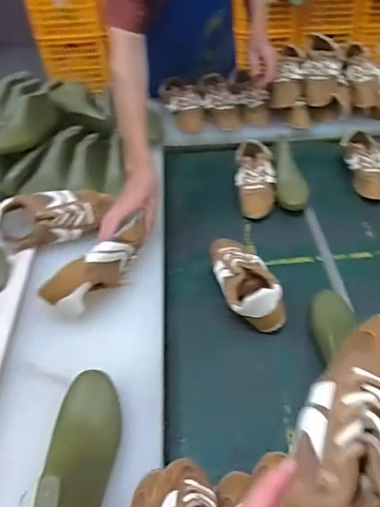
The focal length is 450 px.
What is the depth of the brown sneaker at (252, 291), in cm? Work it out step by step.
Edge pixels: (213, 241), (279, 329)
Real size across the line of sight ≈ 20.0 cm
Apparent size = √((279 - 213)² + (329 - 241)²) = 110 px
Depth = focal length · real size / apparent size = 450 · 20.0 / 110 = 81.8 cm
